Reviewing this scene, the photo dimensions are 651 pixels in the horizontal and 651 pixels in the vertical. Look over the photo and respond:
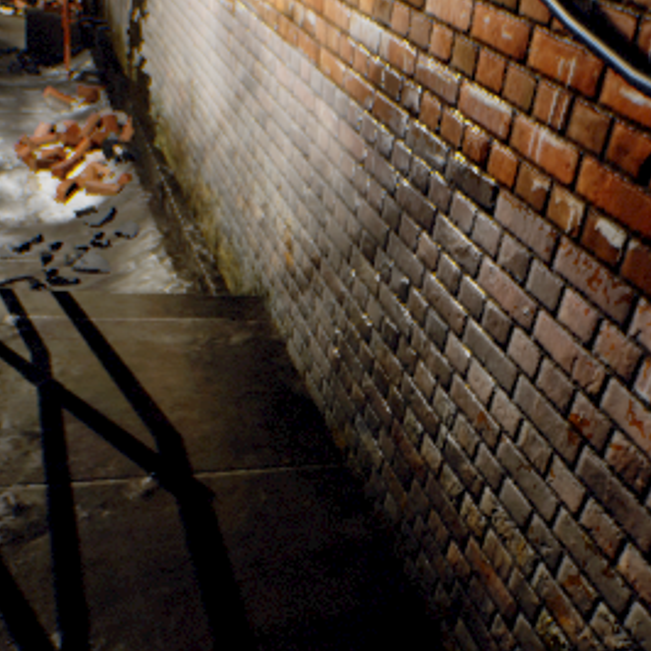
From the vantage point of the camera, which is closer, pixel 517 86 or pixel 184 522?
pixel 517 86

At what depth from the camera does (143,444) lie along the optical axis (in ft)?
10.3

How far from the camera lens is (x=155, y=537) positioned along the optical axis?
2.68 metres

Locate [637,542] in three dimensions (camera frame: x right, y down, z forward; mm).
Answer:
(662, 459, 1537)

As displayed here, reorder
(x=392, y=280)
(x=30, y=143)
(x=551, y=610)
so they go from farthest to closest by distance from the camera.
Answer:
(x=30, y=143) > (x=392, y=280) > (x=551, y=610)

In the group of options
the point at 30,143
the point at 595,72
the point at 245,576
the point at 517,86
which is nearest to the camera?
the point at 595,72

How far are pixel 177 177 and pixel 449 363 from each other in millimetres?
4802

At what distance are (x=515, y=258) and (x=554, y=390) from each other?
14.6 inches

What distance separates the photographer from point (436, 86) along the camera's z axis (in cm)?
241

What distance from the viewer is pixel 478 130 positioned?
2177 mm

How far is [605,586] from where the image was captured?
1.63 m

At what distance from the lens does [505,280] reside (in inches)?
80.9

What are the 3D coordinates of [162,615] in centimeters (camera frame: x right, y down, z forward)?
(-49, 90, 237)

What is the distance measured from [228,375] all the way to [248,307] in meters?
0.73

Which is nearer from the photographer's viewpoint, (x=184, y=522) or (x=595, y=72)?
(x=595, y=72)

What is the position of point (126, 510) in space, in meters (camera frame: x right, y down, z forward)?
(-0.68, 0.66, 2.79)

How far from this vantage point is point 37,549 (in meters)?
2.56

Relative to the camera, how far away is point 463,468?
7.44 feet

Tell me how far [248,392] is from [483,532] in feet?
5.44

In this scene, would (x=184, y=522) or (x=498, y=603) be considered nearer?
(x=498, y=603)

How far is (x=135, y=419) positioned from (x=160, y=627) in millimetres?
1110

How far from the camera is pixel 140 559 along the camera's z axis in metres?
2.58

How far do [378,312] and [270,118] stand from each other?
163cm
